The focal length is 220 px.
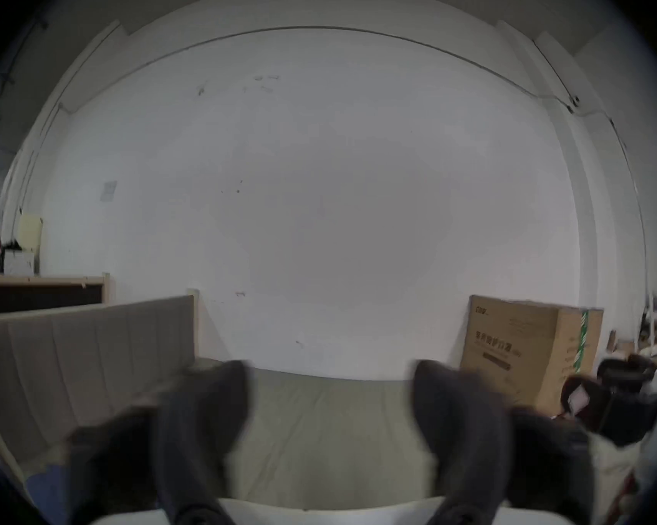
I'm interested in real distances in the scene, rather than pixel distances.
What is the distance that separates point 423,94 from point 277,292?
159.6cm

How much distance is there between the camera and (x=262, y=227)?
1.082 m

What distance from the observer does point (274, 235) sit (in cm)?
108.0

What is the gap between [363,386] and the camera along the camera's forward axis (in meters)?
0.932

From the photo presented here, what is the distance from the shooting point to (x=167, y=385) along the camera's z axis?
669 mm

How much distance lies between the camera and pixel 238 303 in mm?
1060

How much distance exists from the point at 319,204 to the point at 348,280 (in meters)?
0.409

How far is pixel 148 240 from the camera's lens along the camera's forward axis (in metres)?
1.060

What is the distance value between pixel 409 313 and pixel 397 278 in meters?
0.196

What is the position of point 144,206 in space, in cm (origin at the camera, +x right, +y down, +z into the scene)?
(-120.0, -38.1, 106.8)

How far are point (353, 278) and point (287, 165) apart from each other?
702mm

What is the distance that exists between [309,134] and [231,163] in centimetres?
47.3

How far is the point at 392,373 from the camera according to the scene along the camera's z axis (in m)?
1.030

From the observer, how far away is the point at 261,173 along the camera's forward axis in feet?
3.598

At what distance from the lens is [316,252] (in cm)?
107.5

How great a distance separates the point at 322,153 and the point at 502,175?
1.183 meters

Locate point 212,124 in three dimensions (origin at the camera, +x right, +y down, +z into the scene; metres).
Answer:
(-0.746, -0.898, 1.105)

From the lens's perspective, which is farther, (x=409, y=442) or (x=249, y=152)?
(x=249, y=152)

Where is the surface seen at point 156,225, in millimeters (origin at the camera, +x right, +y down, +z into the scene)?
(-1062, -237, 1066)

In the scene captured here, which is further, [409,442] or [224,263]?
[224,263]
